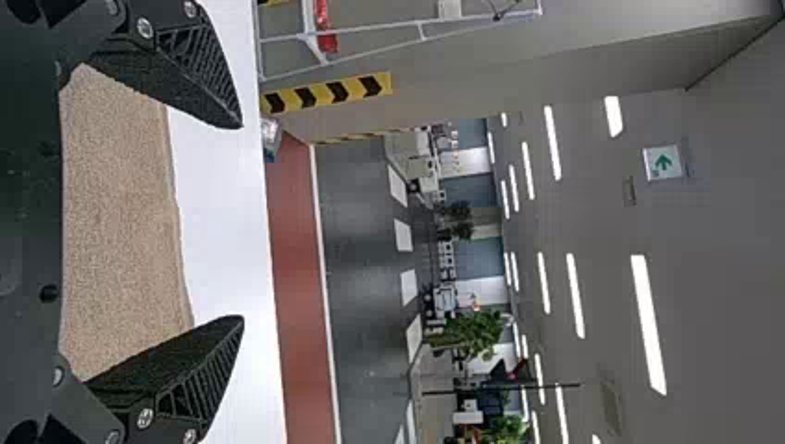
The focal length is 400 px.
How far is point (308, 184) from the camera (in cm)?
316.6
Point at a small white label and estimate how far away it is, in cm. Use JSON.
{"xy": [661, 158], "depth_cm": 279.0}
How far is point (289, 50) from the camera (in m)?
2.258
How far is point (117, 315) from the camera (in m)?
0.308
